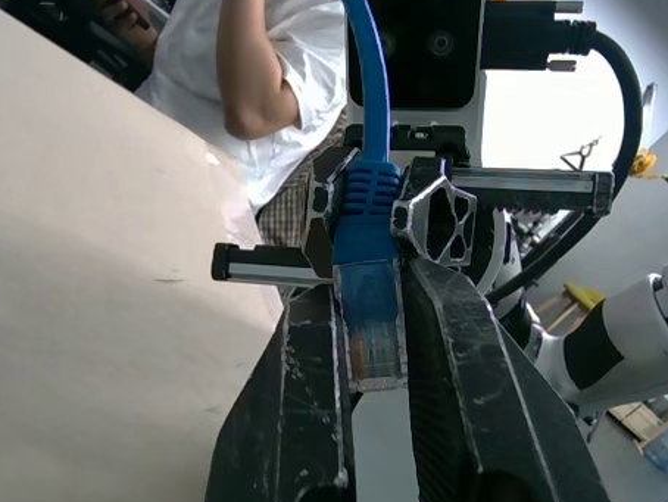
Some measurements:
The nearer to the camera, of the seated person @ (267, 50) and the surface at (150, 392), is the surface at (150, 392).
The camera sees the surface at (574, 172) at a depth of 164 millimeters.
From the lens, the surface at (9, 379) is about 222 millimeters away.
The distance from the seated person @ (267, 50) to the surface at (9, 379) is 766 millimeters.
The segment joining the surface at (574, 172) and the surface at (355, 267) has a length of 96 millimeters.
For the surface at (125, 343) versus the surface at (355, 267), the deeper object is the surface at (125, 343).
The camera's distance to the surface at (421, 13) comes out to 171 millimeters.
